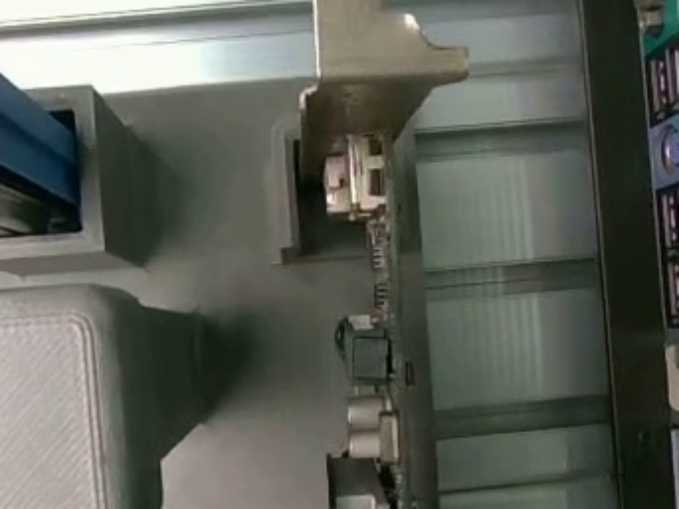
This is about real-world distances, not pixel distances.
Q1. What is the Euclidean distance between the spot at column 226, row 133 and the spot at column 460, row 185?
A1. Approximately 6.6 centimeters.

Q2. Work out how much farther the spot at column 588, row 262 lies from the camera than the spot at column 337, row 64 does.
A2. Approximately 12.1 centimeters.

Q3. what depth is the spot at column 460, row 185 at
A3. Approximately 22.2 centimeters.

Q4. Which is closer to where the photo was taken from, the spot at column 323, row 26 or the spot at column 602, row 171?
A4. The spot at column 323, row 26.

Q5. Quick check: how far is the spot at column 588, row 262 from the spot at column 337, row 64?
A5. Approximately 14.2 centimeters.

